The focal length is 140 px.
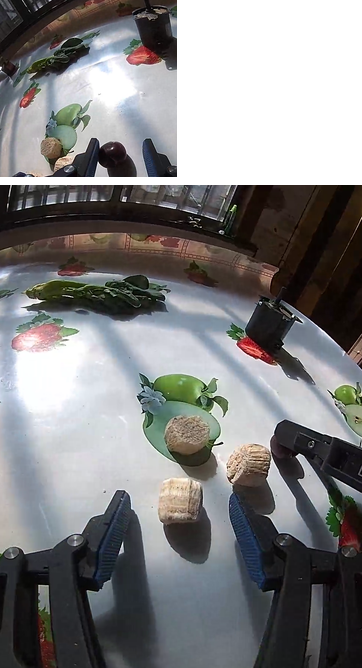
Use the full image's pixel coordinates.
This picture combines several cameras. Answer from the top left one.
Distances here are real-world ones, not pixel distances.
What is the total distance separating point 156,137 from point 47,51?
0.46 metres

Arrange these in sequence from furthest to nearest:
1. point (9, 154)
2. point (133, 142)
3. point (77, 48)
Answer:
point (77, 48) > point (9, 154) > point (133, 142)

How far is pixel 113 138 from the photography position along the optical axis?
13.7 centimetres

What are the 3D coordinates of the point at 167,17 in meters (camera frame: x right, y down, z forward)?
(0.110, -0.113, 0.169)

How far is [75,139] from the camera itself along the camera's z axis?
16.2 centimetres

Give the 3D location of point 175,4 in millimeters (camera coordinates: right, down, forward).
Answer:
(217, -242, 284)

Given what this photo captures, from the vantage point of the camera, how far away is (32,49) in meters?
0.58

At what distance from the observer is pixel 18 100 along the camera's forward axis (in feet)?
1.10

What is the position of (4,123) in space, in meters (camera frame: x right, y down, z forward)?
(-0.217, 0.076, 0.304)

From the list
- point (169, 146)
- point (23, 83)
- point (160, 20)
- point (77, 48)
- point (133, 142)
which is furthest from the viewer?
point (23, 83)

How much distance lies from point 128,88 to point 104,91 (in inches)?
1.38

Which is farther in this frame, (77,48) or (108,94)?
(77,48)

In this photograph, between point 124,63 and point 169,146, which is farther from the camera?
point 124,63

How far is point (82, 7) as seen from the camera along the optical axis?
43.9 cm

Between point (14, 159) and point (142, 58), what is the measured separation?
0.27 meters

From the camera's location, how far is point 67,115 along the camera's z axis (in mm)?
197

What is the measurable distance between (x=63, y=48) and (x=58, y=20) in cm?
24.1

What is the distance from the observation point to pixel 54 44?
1.601 feet

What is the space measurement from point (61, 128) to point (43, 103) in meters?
0.09

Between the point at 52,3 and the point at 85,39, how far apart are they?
1018mm

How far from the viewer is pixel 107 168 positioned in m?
0.12

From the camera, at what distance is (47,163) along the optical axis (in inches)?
6.22
